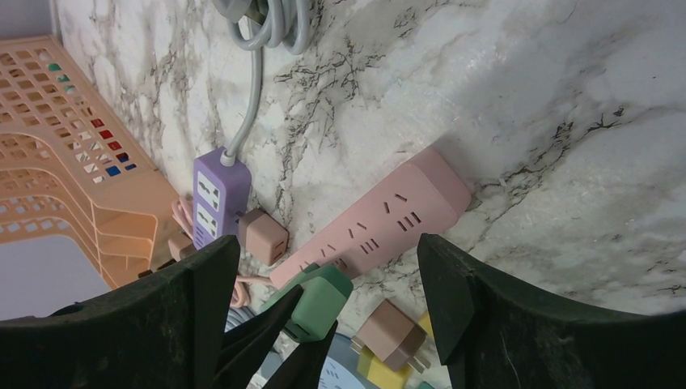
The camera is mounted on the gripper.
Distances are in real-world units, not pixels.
### How far is it from the spot at pixel (556, 206) over to the spot at pixel (644, 138)?
4.8 centimetres

### Distance from the spot at pixel (316, 237) to the spot at pixel (279, 304)?
6.1 centimetres

### Which is farther from the spot the photo was taken from, the spot at pixel (316, 237) or the spot at pixel (279, 304)?
the spot at pixel (316, 237)

### How far into the scene is the spot at pixel (293, 220), counting from the camera?
33.2 centimetres

### The spot at pixel (514, 204) — depth?
19.2 centimetres

### Compared with the spot at pixel (644, 138), is the spot at pixel (556, 206) farther from the camera? (yes/no)
yes

### Estimate the distance between the camera and the spot at pixel (80, 236).
60.6 centimetres

### Measure the straight-line distance from the spot at pixel (293, 220) to the spot at pixel (80, 236).
49.8 centimetres

